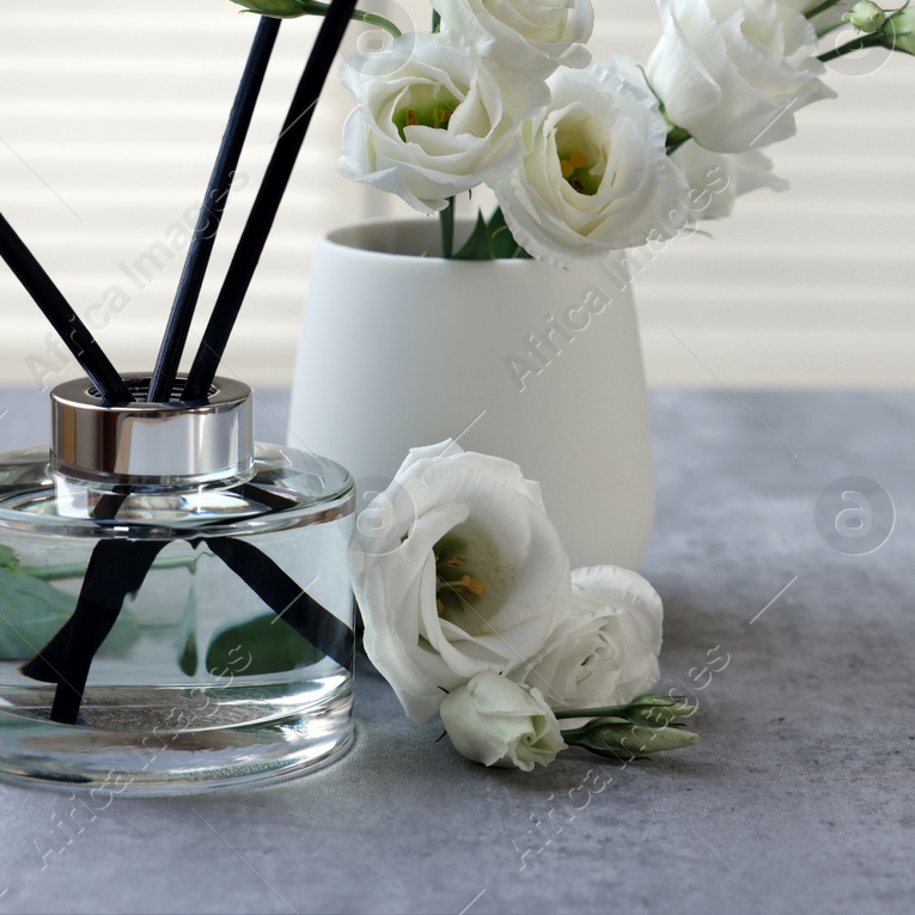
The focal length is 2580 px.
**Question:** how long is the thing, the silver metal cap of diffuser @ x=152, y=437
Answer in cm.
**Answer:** About 4.2 cm.

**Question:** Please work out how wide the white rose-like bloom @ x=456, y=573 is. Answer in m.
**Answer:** About 0.047 m.

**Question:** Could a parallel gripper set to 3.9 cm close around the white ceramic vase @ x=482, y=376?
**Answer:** No.

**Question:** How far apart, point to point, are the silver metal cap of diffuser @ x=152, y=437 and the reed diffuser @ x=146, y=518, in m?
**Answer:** About 0.017 m.

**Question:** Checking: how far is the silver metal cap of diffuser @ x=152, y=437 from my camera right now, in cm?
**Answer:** About 53.2 cm.

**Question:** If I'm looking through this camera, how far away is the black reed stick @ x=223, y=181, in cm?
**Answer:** About 55.9 cm.

